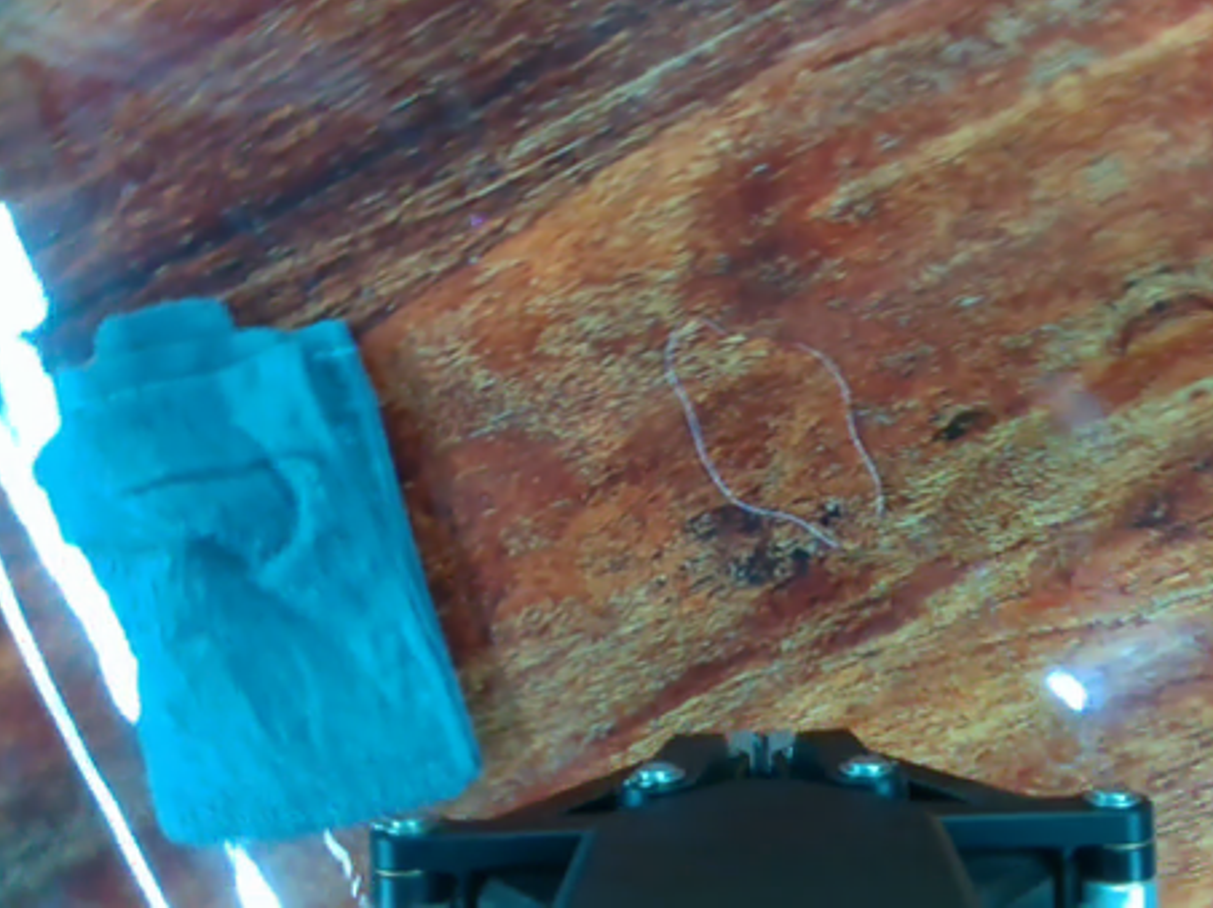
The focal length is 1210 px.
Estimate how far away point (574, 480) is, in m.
0.452
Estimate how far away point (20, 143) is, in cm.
48.3
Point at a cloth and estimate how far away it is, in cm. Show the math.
Location: (215, 478)
Endpoints: (168, 305), (321, 830)
Span in the image = √((321 - 168)² + (830 - 305)²) = 547 px
Actual span ≈ 20.1 cm
Distance from the camera = focal length × actual span / span in the image = 1210 × 20.1 / 547 = 44.5 cm
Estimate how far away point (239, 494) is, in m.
0.429
